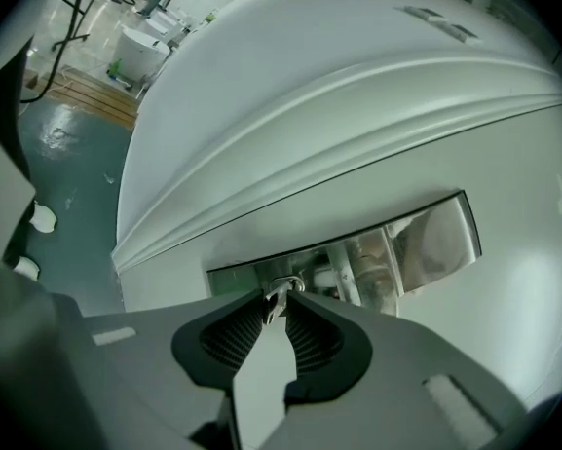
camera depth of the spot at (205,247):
22 cm.
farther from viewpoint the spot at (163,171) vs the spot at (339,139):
The spot at (163,171).
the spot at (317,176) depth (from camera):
14 cm.
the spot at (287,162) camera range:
15 cm.
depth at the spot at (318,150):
14 cm.
